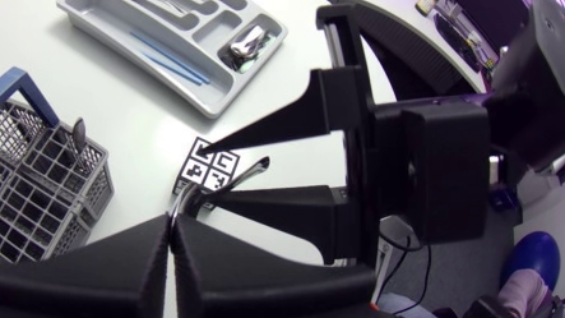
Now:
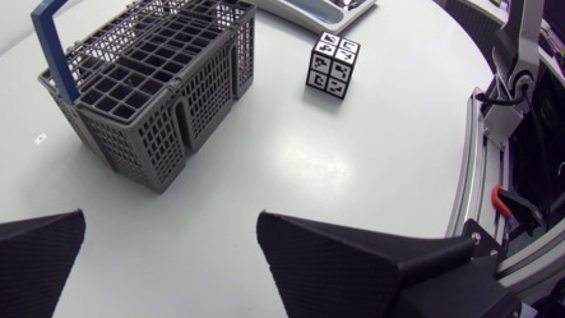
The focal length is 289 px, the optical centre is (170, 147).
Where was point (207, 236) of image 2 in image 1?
out of view
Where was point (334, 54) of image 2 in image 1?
[204, 180]
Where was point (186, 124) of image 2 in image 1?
hidden
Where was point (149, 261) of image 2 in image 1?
out of view
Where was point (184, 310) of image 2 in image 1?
out of view
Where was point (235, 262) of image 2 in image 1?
out of view
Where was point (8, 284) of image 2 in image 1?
on the gripper
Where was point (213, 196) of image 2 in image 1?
out of view
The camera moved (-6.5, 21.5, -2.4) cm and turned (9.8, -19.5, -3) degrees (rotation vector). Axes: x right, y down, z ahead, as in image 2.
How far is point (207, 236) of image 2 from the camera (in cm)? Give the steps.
Same point in image 1: out of view, so can't triangulate
Depth by eye ≈ 27.4 cm
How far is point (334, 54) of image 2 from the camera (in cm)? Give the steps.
Same point in image 1: (204, 180)
Lens distortion: too large to triangulate
Depth by eye ≈ 31.1 cm
